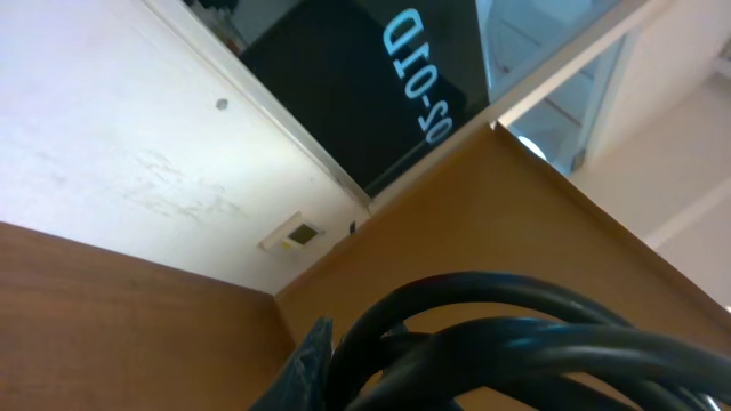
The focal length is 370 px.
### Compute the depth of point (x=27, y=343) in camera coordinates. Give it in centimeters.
43.9 centimeters.

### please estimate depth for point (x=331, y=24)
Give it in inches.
24.5 inches.

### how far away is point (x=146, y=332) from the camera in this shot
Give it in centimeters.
59.7 centimeters.

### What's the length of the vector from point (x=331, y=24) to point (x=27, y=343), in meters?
0.611 meters.

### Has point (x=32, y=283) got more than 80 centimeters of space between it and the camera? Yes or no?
No.

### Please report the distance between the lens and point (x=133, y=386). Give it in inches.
20.2 inches.

